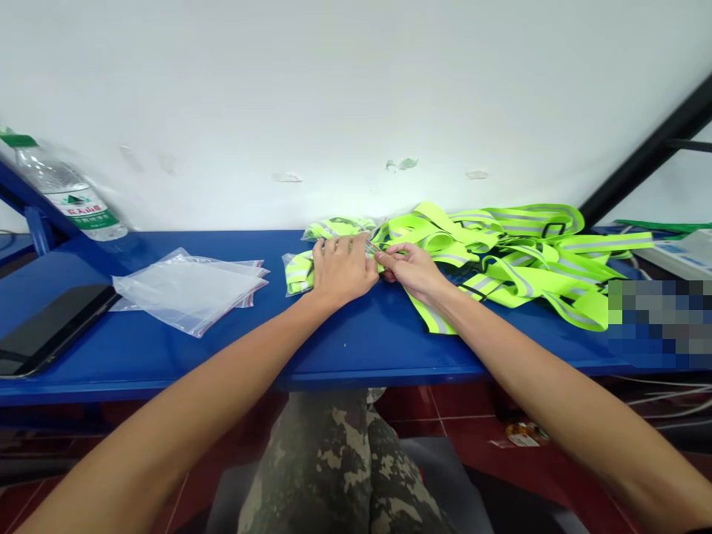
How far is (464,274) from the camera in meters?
0.402

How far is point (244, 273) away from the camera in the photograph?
0.366 meters

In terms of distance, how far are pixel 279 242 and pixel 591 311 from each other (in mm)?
545

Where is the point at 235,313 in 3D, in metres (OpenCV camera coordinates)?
(-0.169, 0.085, 0.317)

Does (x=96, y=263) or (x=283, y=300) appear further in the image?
(x=96, y=263)

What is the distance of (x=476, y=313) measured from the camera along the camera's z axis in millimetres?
266

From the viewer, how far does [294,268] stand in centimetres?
35.5

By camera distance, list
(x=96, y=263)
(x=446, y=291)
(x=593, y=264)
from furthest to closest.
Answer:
(x=96, y=263), (x=593, y=264), (x=446, y=291)

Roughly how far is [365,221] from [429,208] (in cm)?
13.6

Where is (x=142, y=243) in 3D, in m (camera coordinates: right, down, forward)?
(-0.501, -0.072, 0.519)

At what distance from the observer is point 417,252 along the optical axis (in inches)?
13.15

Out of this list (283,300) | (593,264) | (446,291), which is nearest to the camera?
(446,291)

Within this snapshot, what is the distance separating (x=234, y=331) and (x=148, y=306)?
0.391 ft

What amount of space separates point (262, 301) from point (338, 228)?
0.744 feet

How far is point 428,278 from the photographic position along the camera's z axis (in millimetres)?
290

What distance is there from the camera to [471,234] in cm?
46.2

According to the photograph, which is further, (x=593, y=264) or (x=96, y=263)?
(x=96, y=263)

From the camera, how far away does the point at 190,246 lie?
0.528 m

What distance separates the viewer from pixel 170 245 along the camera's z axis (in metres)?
0.542

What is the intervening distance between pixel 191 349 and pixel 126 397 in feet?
0.366

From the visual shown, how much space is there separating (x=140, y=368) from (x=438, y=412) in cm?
99.1

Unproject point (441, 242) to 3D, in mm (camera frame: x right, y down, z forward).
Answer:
(159, -62, 448)
